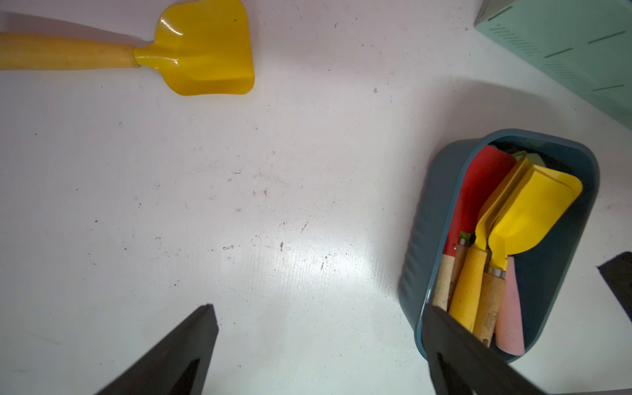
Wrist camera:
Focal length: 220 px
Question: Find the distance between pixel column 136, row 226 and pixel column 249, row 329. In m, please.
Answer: Approx. 0.171 meters

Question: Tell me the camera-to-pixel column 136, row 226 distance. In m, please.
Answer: Approx. 0.233 meters

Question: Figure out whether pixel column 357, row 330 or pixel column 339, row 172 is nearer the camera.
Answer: Pixel column 339, row 172

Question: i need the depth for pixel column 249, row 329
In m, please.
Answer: Approx. 0.278 meters

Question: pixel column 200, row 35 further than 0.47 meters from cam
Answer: No

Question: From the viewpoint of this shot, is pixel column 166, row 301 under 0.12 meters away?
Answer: No

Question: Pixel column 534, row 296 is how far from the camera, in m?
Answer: Approx. 0.264 meters

